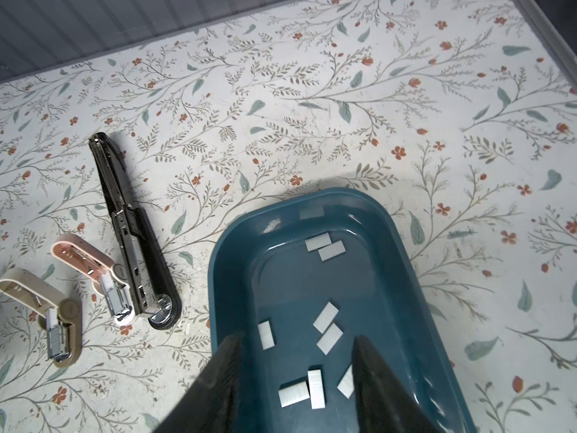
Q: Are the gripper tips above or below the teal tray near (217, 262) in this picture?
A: Below.
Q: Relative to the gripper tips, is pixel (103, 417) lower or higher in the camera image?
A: Lower.
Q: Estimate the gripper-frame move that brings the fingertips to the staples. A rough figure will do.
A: Right by 20 millimeters, down by 140 millimeters and forward by 68 millimeters.
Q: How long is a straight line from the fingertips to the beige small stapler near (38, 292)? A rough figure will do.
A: Approx. 321 millimeters.
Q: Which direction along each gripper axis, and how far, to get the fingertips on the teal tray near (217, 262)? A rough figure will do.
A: Left by 68 millimeters, down by 49 millimeters and forward by 113 millimeters.
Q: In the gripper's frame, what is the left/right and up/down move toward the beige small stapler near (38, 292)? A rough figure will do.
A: Left by 273 millimeters and down by 102 millimeters.
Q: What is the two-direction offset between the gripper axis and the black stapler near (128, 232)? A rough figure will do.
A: Left by 195 millimeters and down by 63 millimeters.
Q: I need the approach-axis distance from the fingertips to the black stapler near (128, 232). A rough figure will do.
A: Approx. 186 millimeters.
